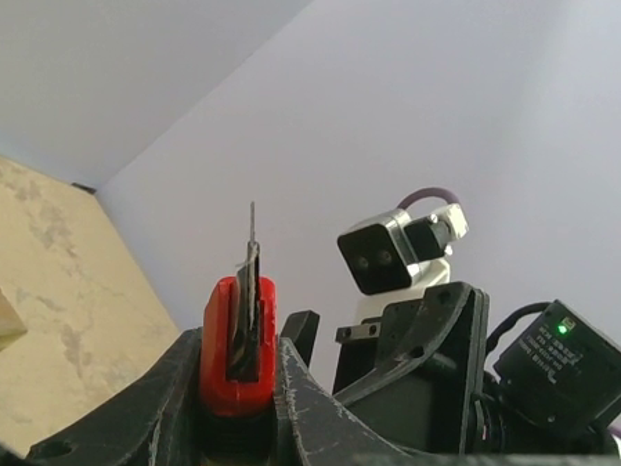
Query: What distance is the spot at column 0, row 44 from the camera at (meters)?
Result: 0.623
Query: Find the distance between the spot at column 397, row 60 and the camera. I need it in meters.
Result: 0.895
Query: Which is farther out, the spot at column 350, row 190 or the spot at column 316, row 412?
Result: spot at column 350, row 190
Query: In terms of depth, which comes first from the camera: the spot at column 235, row 296 or the spot at column 383, row 156?
Result: spot at column 235, row 296
Query: Using depth, how far is the spot at column 397, row 60 from the spot at column 383, row 156 (meters)?
Result: 0.163
Query: What is the depth value of the spot at column 552, row 224 (meters)?
Result: 0.792
